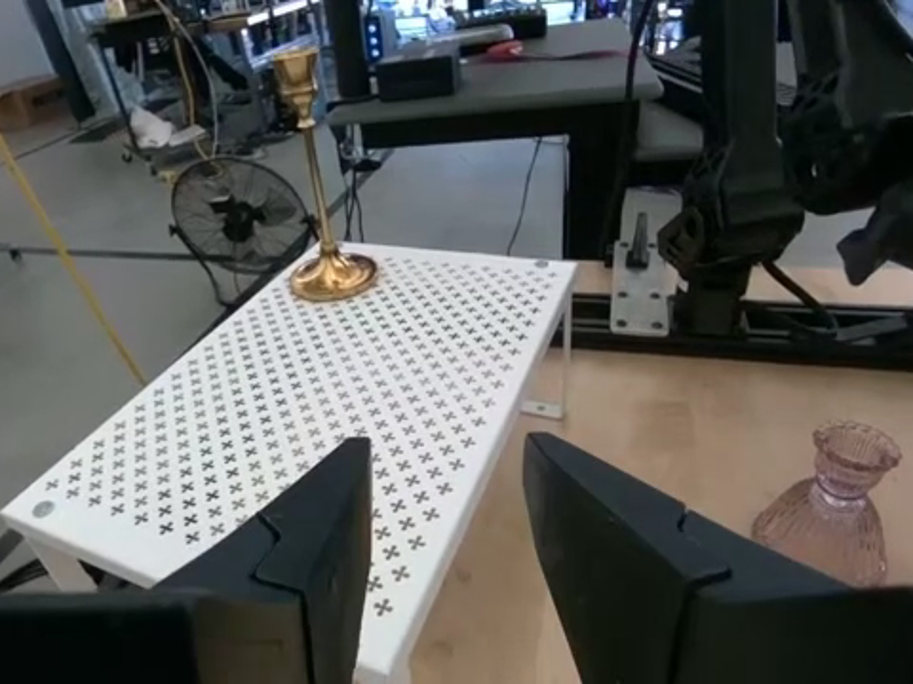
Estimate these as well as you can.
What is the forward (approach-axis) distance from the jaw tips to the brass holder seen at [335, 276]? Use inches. Approx. 13.4 in.
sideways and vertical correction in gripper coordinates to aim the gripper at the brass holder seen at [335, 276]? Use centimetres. It's 4.7 cm left and 4.8 cm down.
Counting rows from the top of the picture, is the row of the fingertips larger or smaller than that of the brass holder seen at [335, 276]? The row number is larger for the fingertips.
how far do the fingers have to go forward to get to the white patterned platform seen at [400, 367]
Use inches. Approximately 9.3 in.
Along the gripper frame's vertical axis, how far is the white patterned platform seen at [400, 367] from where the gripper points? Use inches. The gripper should go 3.1 in down.
